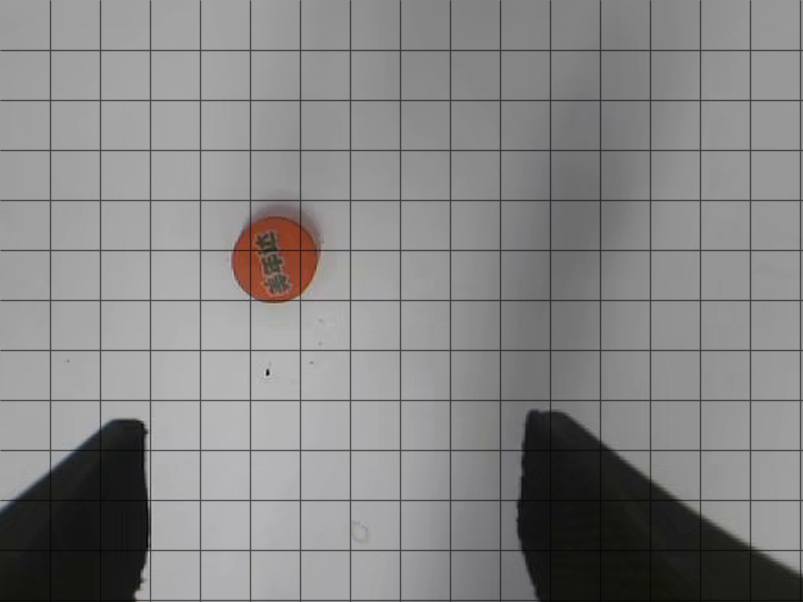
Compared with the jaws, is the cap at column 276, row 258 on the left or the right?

Left, no doubt.

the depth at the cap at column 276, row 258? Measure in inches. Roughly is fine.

Depth: 9 inches.

